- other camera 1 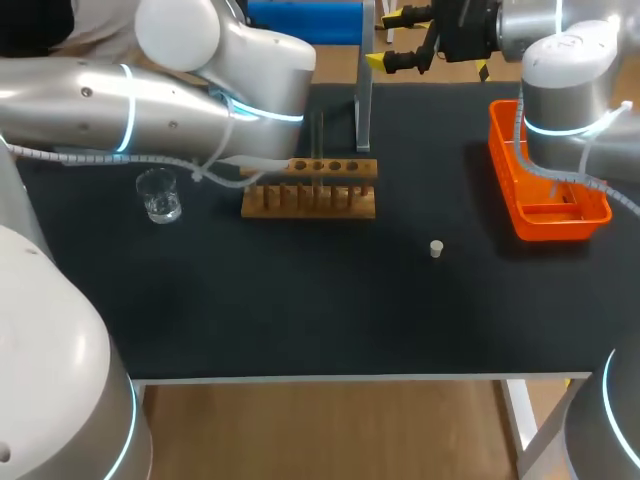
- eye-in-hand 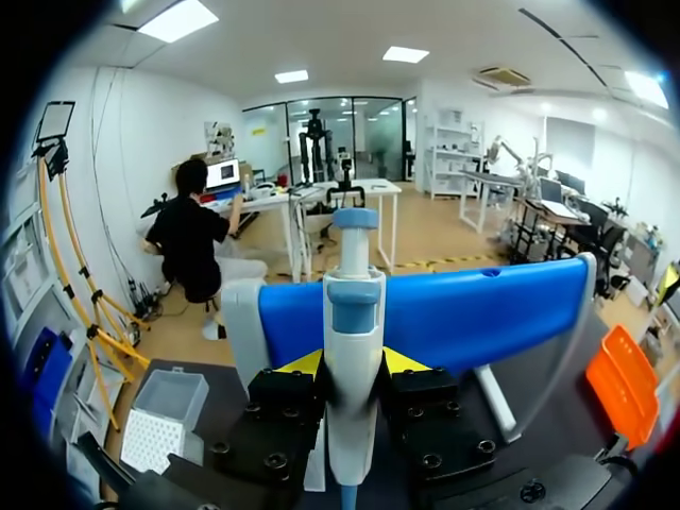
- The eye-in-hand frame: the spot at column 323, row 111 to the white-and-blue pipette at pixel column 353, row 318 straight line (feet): 19.0
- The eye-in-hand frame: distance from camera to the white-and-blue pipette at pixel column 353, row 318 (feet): 0.3
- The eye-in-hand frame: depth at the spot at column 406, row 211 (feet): 11.1
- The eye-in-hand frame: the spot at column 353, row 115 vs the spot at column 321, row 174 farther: spot at column 353, row 115
